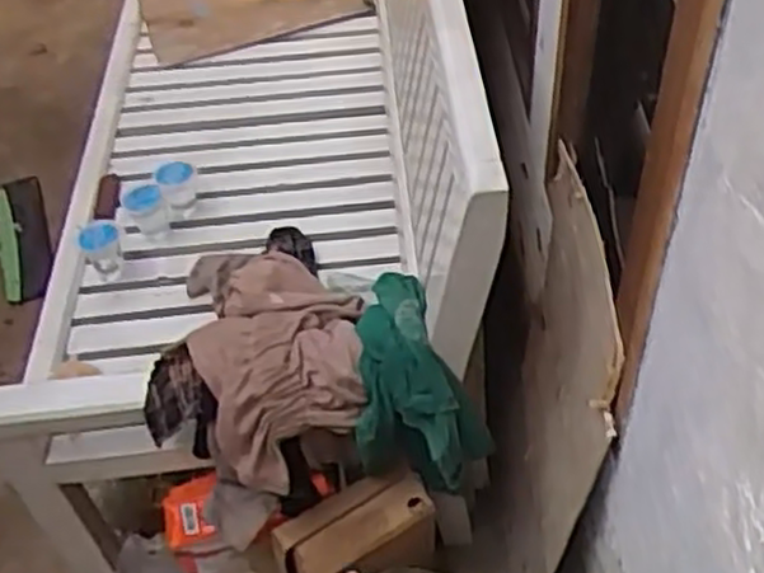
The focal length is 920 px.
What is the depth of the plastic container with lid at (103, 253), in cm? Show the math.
Edge pixels: (102, 219), (102, 279)
True span ≈ 9.7 cm
Span in pixels = 279 - 219 = 60 px
Depth = focal length * true span / span in pixels = 920 * 9.7 / 60 = 148.7 cm
